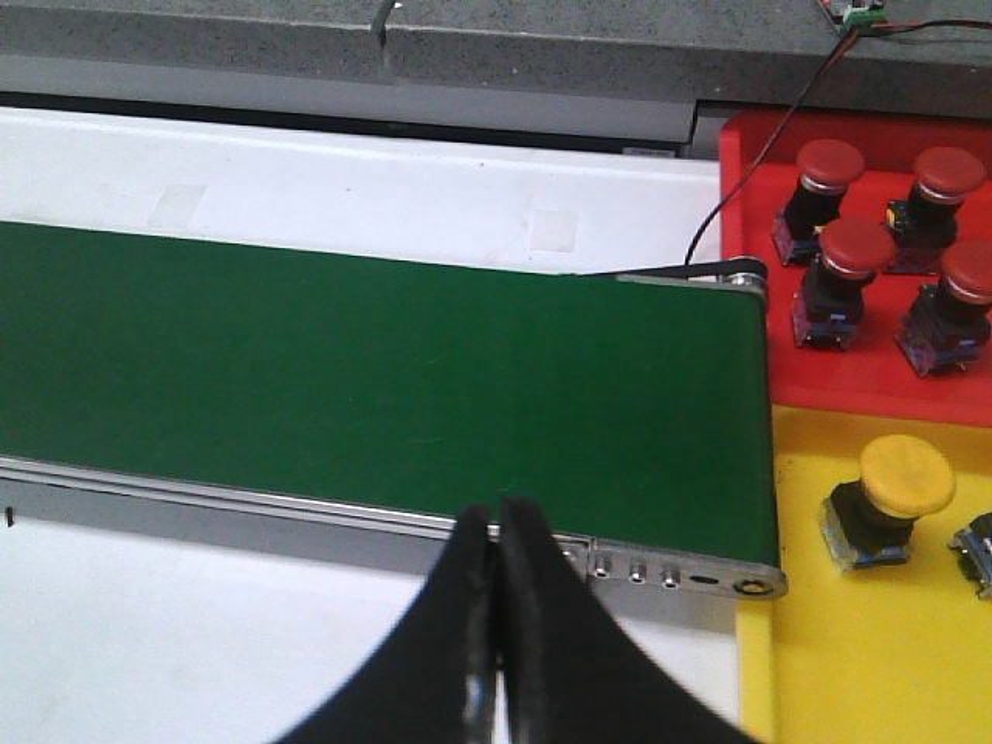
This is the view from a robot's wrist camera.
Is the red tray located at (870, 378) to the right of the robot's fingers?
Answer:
yep
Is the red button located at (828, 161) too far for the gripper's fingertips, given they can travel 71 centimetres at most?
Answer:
nope
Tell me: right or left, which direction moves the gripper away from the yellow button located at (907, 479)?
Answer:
left
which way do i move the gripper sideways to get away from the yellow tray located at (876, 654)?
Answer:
left
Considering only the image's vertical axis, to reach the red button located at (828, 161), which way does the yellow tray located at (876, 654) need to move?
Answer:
up
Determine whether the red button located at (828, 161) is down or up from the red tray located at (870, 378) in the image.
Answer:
up
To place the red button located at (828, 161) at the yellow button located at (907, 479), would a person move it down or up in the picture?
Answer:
down
